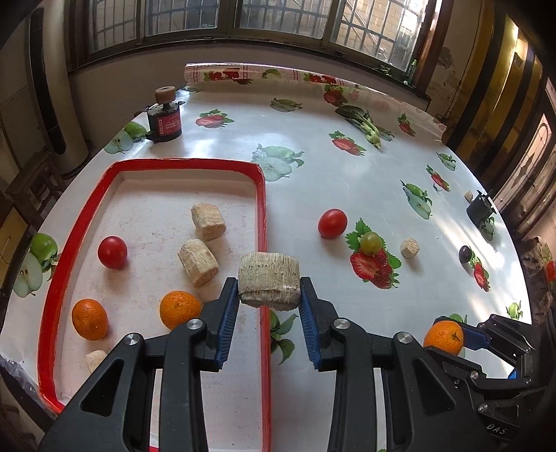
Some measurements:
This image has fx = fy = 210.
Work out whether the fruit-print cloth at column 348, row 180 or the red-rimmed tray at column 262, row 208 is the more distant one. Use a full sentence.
Given the fruit-print cloth at column 348, row 180 and the red-rimmed tray at column 262, row 208, the farther one from the lens is the fruit-print cloth.

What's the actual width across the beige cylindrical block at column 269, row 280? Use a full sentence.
The physical width of the beige cylindrical block at column 269, row 280 comes out to 3.2 centimeters.

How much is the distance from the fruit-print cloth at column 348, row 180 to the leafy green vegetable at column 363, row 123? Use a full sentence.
The distance from the fruit-print cloth at column 348, row 180 to the leafy green vegetable at column 363, row 123 is 25.4 centimeters.

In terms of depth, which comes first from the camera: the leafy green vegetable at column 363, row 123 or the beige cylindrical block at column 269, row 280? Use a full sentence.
In the comparison between the leafy green vegetable at column 363, row 123 and the beige cylindrical block at column 269, row 280, the closer to the camera is the beige cylindrical block.

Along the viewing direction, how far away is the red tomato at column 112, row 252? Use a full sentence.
The z-distance from the camera to the red tomato at column 112, row 252 is 16.0 centimeters.

